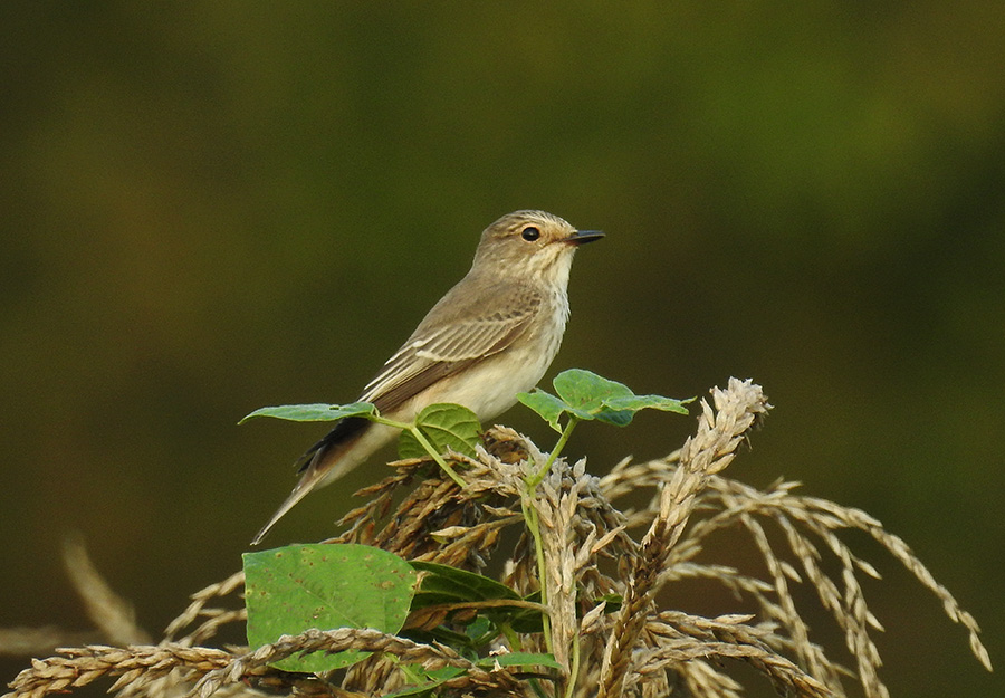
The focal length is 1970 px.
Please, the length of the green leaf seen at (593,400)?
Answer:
about 4.9cm
